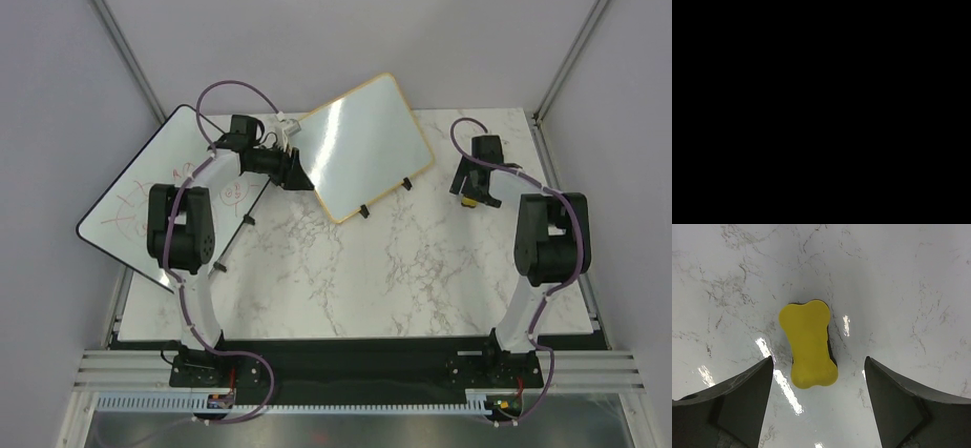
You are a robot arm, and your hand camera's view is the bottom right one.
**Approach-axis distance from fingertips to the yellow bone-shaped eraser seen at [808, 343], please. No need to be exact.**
1 centimeter

